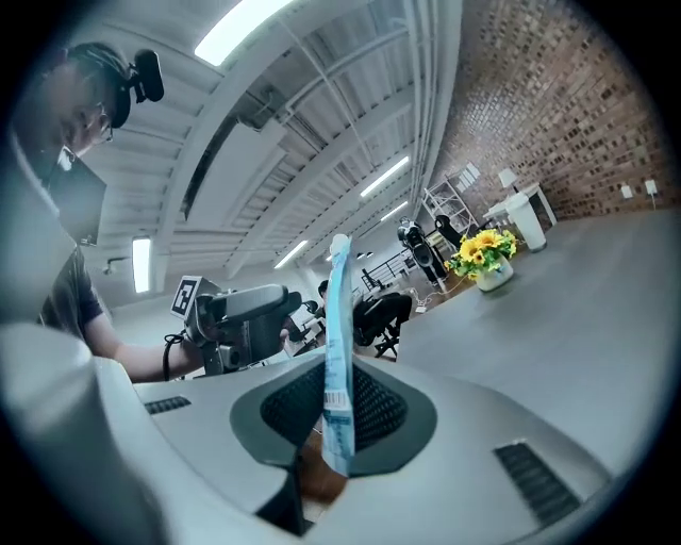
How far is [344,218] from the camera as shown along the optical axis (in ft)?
16.77

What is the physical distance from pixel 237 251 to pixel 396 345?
3349 mm

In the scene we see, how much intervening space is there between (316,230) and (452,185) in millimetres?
3549

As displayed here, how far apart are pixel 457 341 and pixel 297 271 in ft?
18.26

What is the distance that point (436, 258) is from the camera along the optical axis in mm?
2784

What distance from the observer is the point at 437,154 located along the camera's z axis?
2.70 meters

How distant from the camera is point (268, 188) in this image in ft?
7.35

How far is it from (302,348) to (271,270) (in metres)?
2.50

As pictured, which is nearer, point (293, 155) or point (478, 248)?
point (478, 248)

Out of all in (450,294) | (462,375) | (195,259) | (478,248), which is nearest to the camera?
(462,375)

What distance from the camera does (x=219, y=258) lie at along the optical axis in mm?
3009

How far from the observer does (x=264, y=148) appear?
1.31 meters

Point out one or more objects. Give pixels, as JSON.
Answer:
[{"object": "pouch", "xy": [336, 351]}]

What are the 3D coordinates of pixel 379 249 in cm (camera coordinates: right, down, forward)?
(130.4, -73.6, 538.9)

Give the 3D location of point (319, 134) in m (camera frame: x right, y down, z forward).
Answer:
(-0.296, -1.866, 1.790)

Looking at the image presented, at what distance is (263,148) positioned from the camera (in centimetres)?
130.1

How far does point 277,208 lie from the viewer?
248.1cm

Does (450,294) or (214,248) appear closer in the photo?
(450,294)
